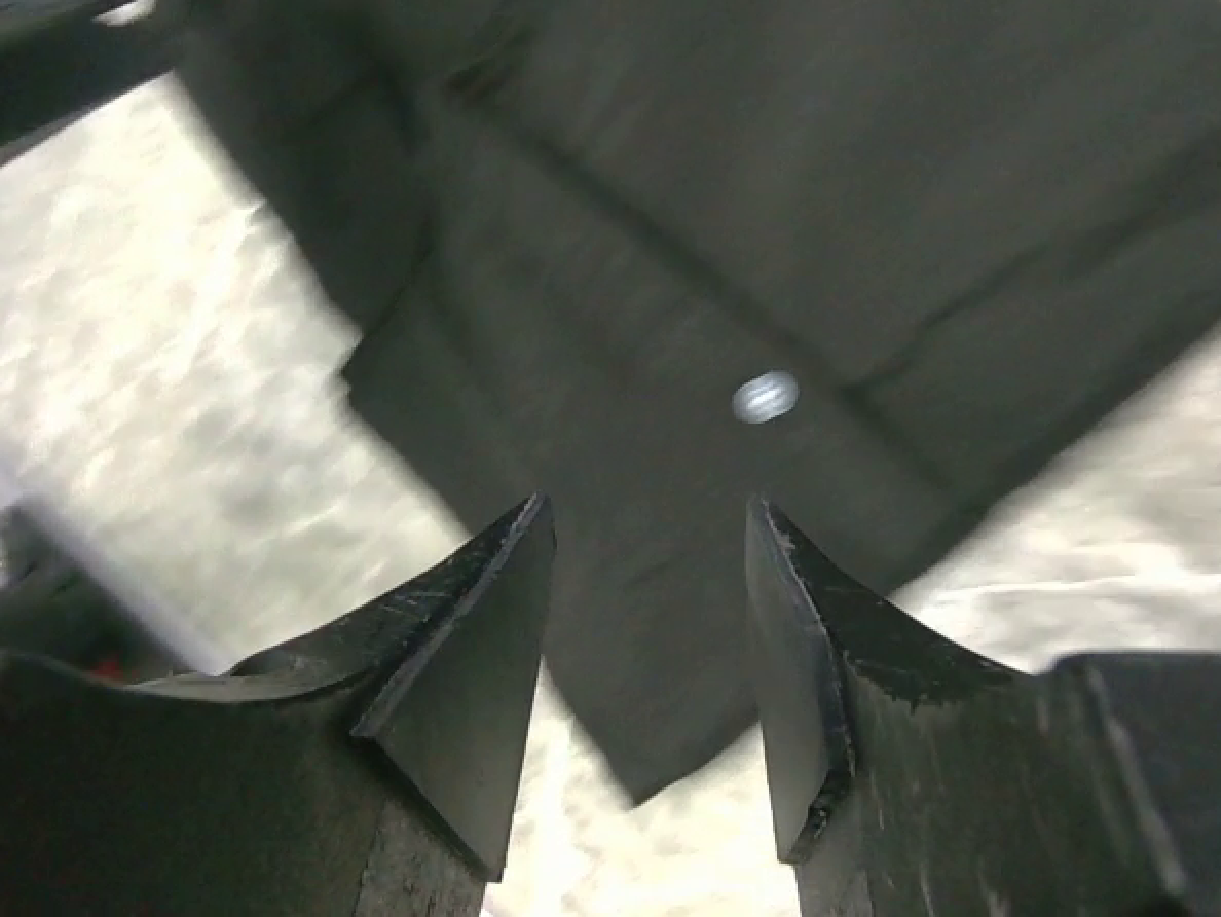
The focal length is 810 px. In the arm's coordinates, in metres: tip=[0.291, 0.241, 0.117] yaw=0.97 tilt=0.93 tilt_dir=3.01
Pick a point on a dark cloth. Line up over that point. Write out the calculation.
Dark cloth: pixel (679, 239)
Spot straight below the gripper: (812, 467)
Error right in the picture ≈ -0.040 m
Error up in the picture ≈ 0.064 m
Picture right, in the arm's axes = (cos(yaw), sin(yaw)) = (cos(0.97), sin(0.97)) = (0.565, 0.825)
Picture up, in the arm's axes = (-sin(yaw), cos(yaw)) = (-0.825, 0.565)
Move = error right × picture right + error up × picture up = -0.040 × (0.565, 0.825) + 0.064 × (-0.825, 0.565) = (-0.075, 0.003) m
New position = tip + move = (0.291, 0.241) + (-0.075, 0.003) = (0.216, 0.244) m
Distance to move = √((-0.075)² + 0.003²) = 0.075 m
Lined up to begin with (within 0.02 m)? 0.075 ≥ 0.02, so no
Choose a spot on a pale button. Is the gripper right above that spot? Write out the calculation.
Pale button: pixel (765, 395)
Spot straight below the gripper: (812, 467)
Error right in the picture ≈ -0.012 m
Error up in the picture ≈ 0.020 m
Picture right, in the arm's axes = (cos(yaw), sin(yaw)) = (cos(0.97), sin(0.97)) = (0.565, 0.825)
Picture up, in the arm's axes = (-sin(yaw), cos(yaw)) = (-0.825, 0.565)
Move = error right × picture right + error up × picture up = -0.012 × (0.565, 0.825) + 0.020 × (-0.825, 0.565) = (-0.023, 0.001) m
New position = tip + move = (0.291, 0.241) + (-0.023, 0.001) = (0.268, 0.242) m
Distance to move = √((-0.023)² + 0.001²) = 0.023 m
Lined up (within 0.02 m)? 0.023 ≥ 0.02, so no
